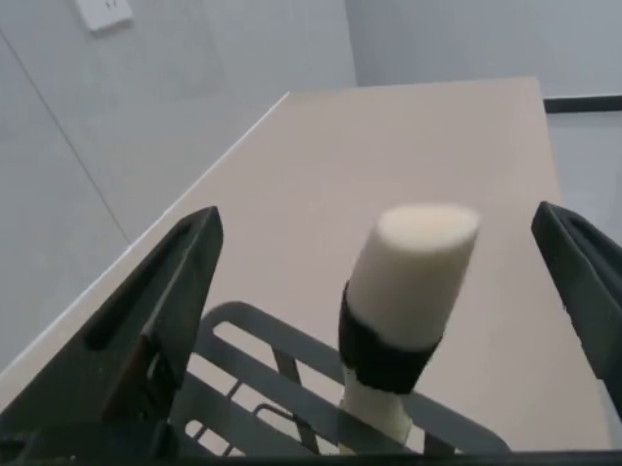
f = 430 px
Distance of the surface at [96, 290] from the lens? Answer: 60.3 centimetres
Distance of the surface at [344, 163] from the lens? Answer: 79.5 centimetres
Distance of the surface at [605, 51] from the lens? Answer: 226.7 centimetres
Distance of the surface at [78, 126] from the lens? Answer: 57.2 centimetres
